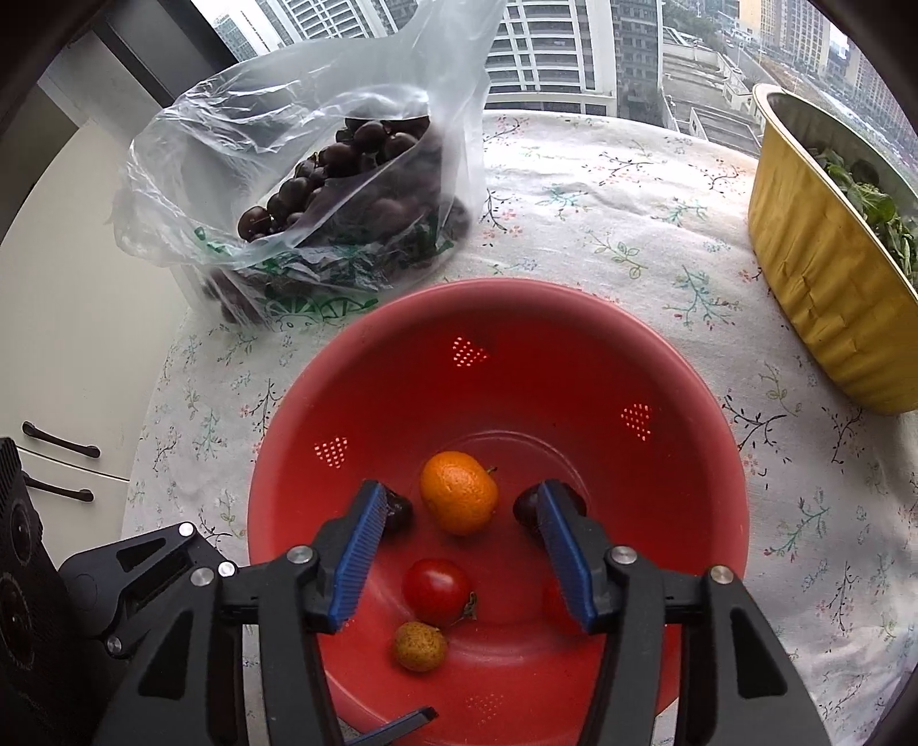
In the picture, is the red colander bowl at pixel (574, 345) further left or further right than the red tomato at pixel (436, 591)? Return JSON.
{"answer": "right"}

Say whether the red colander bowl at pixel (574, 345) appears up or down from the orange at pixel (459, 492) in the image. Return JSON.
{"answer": "up"}

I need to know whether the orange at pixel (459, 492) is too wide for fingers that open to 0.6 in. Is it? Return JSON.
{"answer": true}

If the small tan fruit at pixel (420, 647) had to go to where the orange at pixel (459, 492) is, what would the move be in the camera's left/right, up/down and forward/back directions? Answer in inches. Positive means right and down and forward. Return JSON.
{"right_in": 0.6, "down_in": -2.6, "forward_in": 0.8}

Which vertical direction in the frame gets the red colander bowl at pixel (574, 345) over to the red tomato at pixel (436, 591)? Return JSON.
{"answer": "down"}

